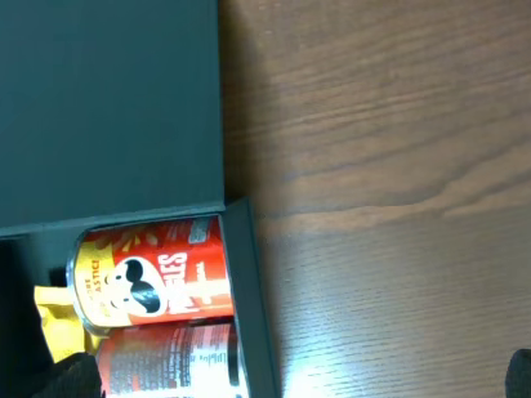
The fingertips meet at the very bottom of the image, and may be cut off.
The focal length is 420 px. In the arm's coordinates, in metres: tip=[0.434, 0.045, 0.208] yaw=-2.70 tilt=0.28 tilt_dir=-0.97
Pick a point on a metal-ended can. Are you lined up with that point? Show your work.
Metal-ended can: pixel (147, 274)
Going straight down, the gripper lands at: (311, 231)
Error right in the picture ≈ -0.097 m
Error up in the picture ≈ -0.017 m
Picture right, in the arm's axes = (cos(yaw), sin(yaw)) = (cos(-2.70), sin(-2.70)) = (-0.904, -0.427)
Picture up, in the arm's axes = (-sin(yaw), cos(yaw)) = (0.427, -0.904)
Move = error right × picture right + error up × picture up = -0.097 × (-0.904, -0.427) + (-0.017) × (0.427, -0.904) = (0.080, 0.057) m
Target = tip + move = (0.434, 0.045) + (0.080, 0.057) = (0.514, 0.102) m
Length of the move = √(0.080² + 0.057²) = 0.098 m
Lined up (within 0.02 m)? 0.098 ≥ 0.02, so no
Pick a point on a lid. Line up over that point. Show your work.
Lid: pixel (66, 137)
Going straight down, the gripper lands at: (311, 231)
Error right in the picture ≈ -0.148 m
Error up in the picture ≈ 0.064 m
Picture right, in the arm's axes = (cos(yaw), sin(yaw)) = (cos(-2.70), sin(-2.70)) = (-0.904, -0.427)
Picture up, in the arm's axes = (-sin(yaw), cos(yaw)) = (0.427, -0.904)
Move = error right × picture right + error up × picture up = -0.148 × (-0.904, -0.427) + 0.064 × (0.427, -0.904) = (0.161, 0.005) m
Target = tip + move = (0.434, 0.045) + (0.161, 0.005) = (0.595, 0.050) m
Length of the move = √(0.161² + 0.005²) = 0.161 m
Already lined up (within 0.02 m)? 0.161 ≥ 0.02, so no
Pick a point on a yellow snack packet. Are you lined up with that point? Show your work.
Yellow snack packet: pixel (70, 340)
Going straight down, the gripper lands at: (311, 231)
Error right in the picture ≈ -0.175 m
Error up in the picture ≈ -0.079 m
Picture right, in the arm's axes = (cos(yaw), sin(yaw)) = (cos(-2.70), sin(-2.70)) = (-0.904, -0.427)
Picture up, in the arm's axes = (-sin(yaw), cos(yaw)) = (0.427, -0.904)
Move = error right × picture right + error up × picture up = -0.175 × (-0.904, -0.427) + (-0.079) × (0.427, -0.904) = (0.124, 0.146) m
Target = tip + move = (0.434, 0.045) + (0.124, 0.146) = (0.558, 0.191) m
Length of the move = √(0.124² + 0.146²) = 0.192 m
Lined up (within 0.02 m)? 0.192 ≥ 0.02, so no
